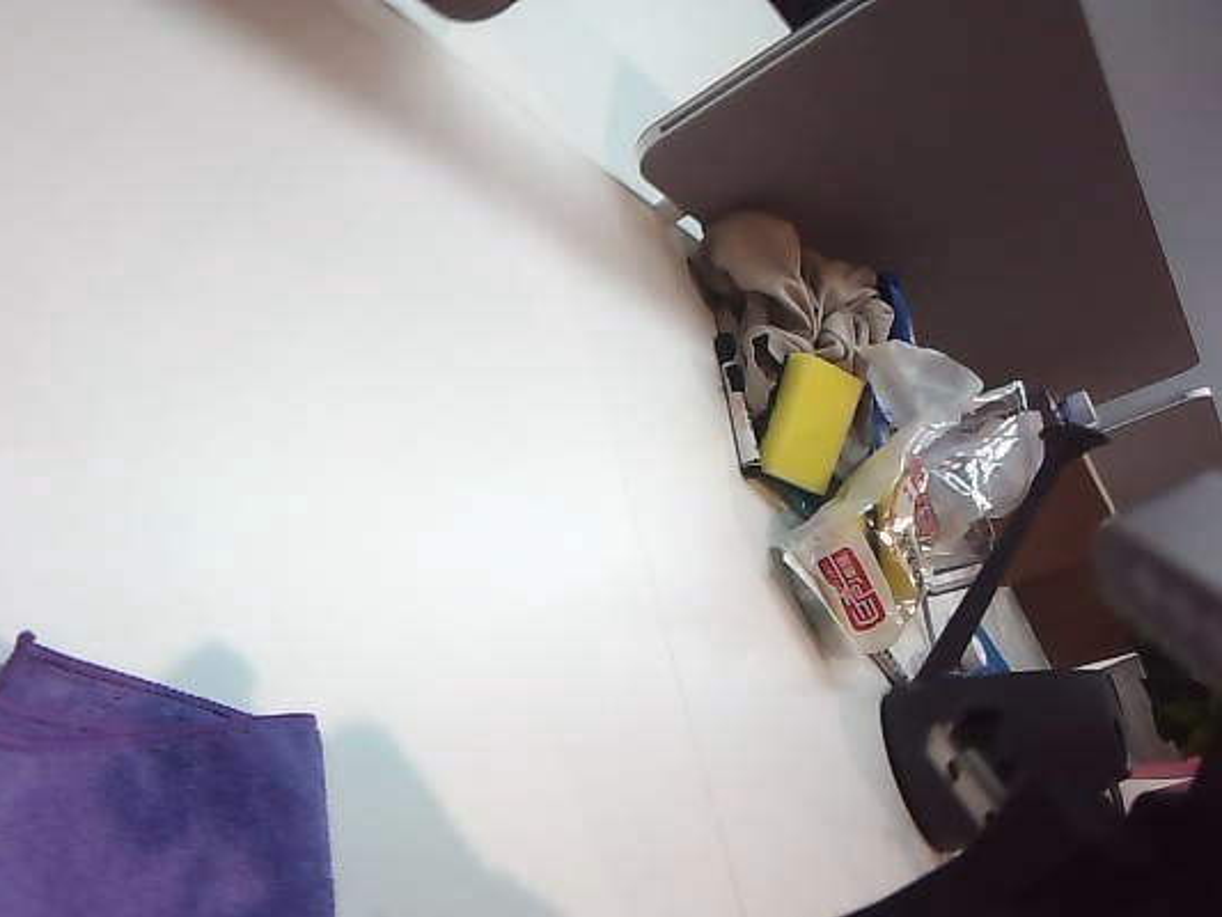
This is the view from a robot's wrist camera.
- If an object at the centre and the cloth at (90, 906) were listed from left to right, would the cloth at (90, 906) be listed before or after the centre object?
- before
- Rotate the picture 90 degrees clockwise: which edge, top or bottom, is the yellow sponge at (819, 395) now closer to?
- bottom
